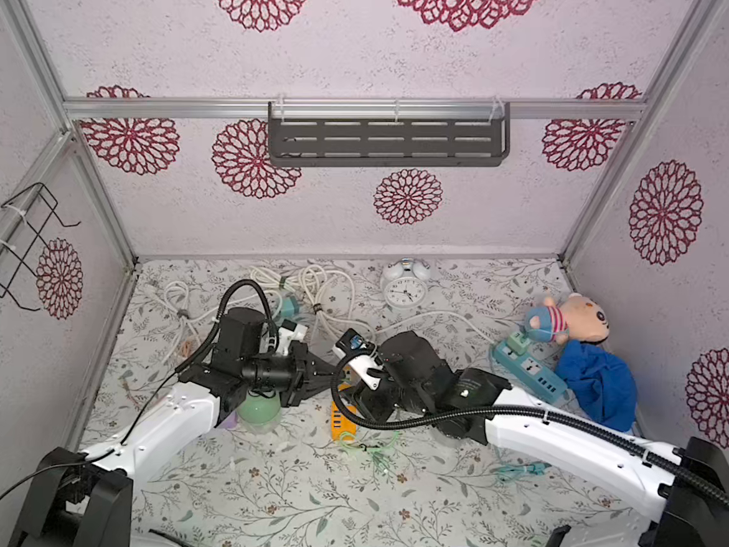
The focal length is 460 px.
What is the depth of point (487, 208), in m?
1.17
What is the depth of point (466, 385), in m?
0.57
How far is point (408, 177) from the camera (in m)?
1.11
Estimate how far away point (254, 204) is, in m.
1.15
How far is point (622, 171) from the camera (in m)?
1.04
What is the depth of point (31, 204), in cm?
82.1
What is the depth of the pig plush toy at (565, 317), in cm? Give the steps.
Real span ≈ 17.5 cm
Edges: (523, 317), (607, 317)
Span in pixels = 607 − 523 = 84 px
Distance from the camera = focal length × real span / span in pixels = 460 × 17.5 / 84 = 95.8 cm
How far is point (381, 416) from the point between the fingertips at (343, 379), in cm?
10.4
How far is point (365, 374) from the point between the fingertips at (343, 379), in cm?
10.8
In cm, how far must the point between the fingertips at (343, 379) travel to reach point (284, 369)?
11.4
